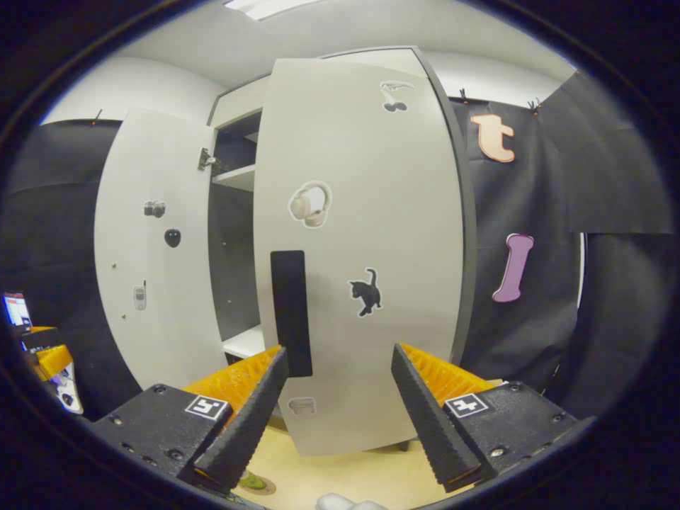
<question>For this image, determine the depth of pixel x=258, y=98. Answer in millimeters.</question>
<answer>roughly 343 millimeters</answer>
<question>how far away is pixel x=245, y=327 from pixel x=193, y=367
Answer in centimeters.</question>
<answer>roughly 19.4 centimeters</answer>
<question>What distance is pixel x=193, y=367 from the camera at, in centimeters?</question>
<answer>roughly 34.0 centimeters</answer>
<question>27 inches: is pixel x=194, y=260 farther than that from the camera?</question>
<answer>no</answer>
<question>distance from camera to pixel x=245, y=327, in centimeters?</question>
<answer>roughly 51.5 centimeters</answer>
